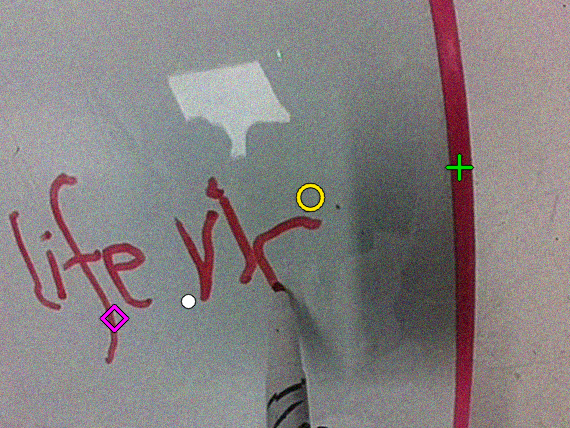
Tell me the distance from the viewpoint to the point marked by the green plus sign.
Roughly 11.3cm
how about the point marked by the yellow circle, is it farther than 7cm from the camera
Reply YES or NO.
YES
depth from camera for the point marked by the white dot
Roughly 14.0cm
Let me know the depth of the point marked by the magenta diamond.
Roughly 14.6cm
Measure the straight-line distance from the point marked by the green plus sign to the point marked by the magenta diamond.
Roughly 12.2cm
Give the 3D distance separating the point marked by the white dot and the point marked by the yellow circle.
Roughly 5.3cm
